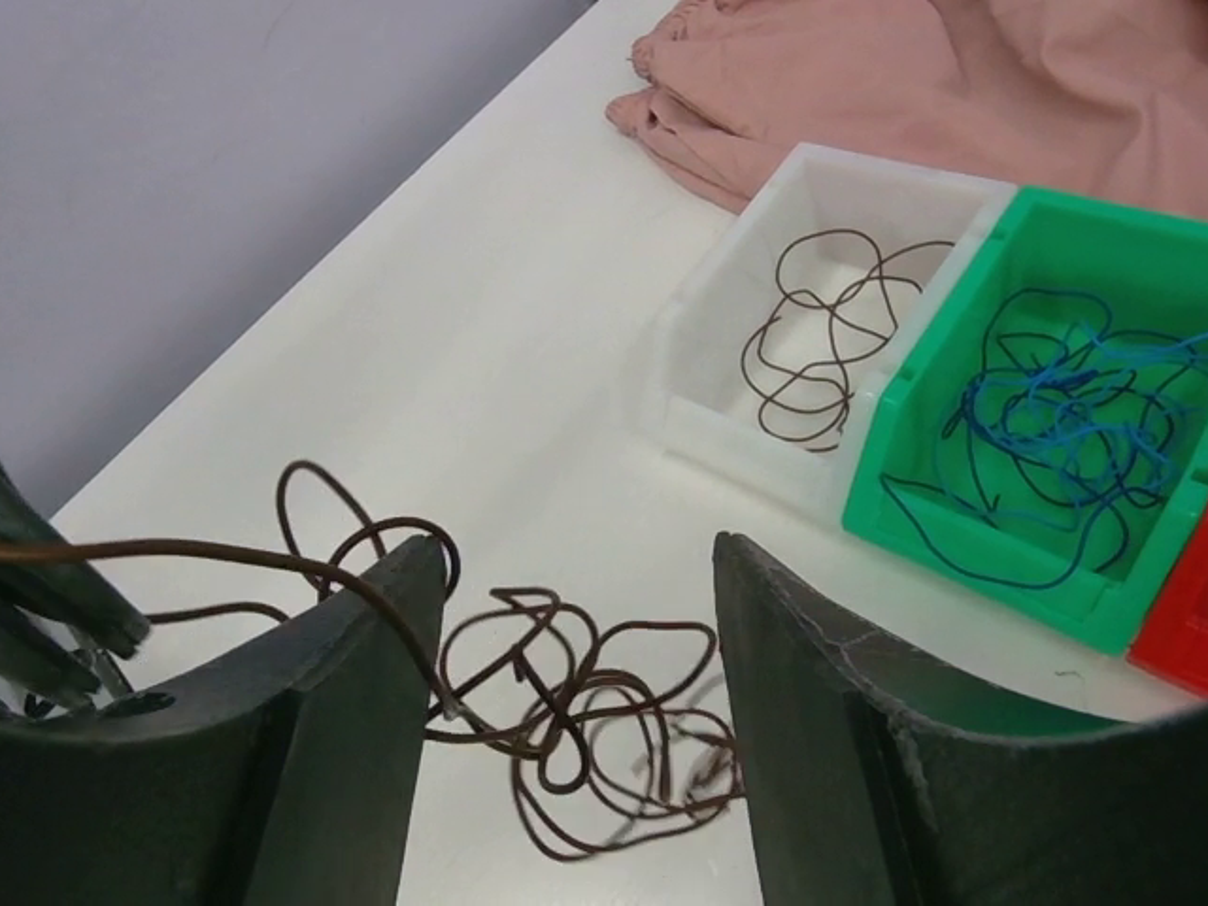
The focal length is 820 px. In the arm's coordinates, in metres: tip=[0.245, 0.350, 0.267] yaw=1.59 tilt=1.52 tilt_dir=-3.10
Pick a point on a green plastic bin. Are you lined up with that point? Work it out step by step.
Green plastic bin: pixel (1190, 278)
Spot straight below the gripper: (769, 827)
Offset right in the image ≈ 0.221 m
Offset up in the image ≈ 0.202 m
Image right, in the arm's axes = (cos(yaw), sin(yaw)) = (cos(1.59), sin(1.59)) = (-0.019, 1.000)
Image up, in the arm's axes = (-sin(yaw), cos(yaw)) = (-1.000, -0.019)
Move = offset right × image right + offset up × image up = 0.221 × (-0.019, 1.000) + 0.202 × (-1.000, -0.019) = (-0.206, 0.217) m
New position = tip + move = (0.245, 0.350) + (-0.206, 0.217) = (0.039, 0.567) m
Length of the move = √((-0.206)² + 0.217²) = 0.299 m
Lined up (within 0.02 m)? 0.299 ≥ 0.02, so no
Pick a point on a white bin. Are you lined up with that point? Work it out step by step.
White bin: pixel (835, 189)
Spot straight below the gripper: (769, 827)
Offset right in the image ≈ 0.086 m
Offset up in the image ≈ 0.308 m
Image right, in the arm's axes = (cos(yaw), sin(yaw)) = (cos(1.59), sin(1.59)) = (-0.019, 1.000)
Image up, in the arm's axes = (-sin(yaw), cos(yaw)) = (-1.000, -0.019)
Move = offset right × image right + offset up × image up = 0.086 × (-0.019, 1.000) + 0.308 × (-1.000, -0.019) = (-0.310, 0.080) m
New position = tip + move = (0.245, 0.350) + (-0.310, 0.080) = (-0.065, 0.430) m
Length of the move = √((-0.310)² + 0.080²) = 0.320 m
Lined up (within 0.02 m)? 0.320 ≥ 0.02, so no
